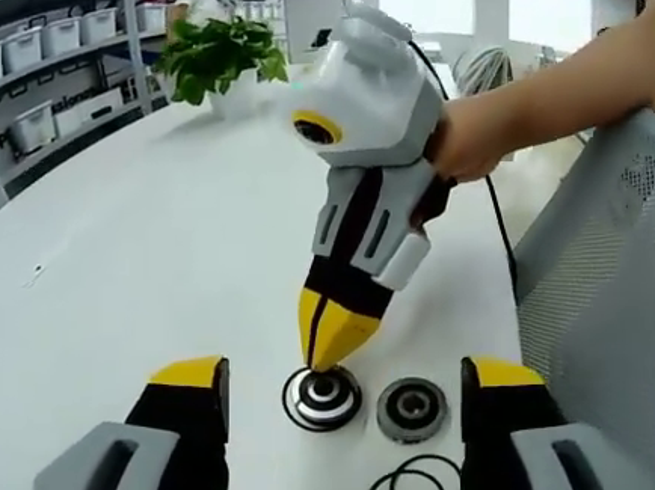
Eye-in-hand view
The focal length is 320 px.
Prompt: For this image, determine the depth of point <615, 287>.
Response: 153 mm

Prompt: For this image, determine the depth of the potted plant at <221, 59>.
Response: 666 mm

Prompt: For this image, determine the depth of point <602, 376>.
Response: 139 mm

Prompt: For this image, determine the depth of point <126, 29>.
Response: 1679 mm

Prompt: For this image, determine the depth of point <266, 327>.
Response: 250 mm

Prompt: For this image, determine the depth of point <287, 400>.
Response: 194 mm

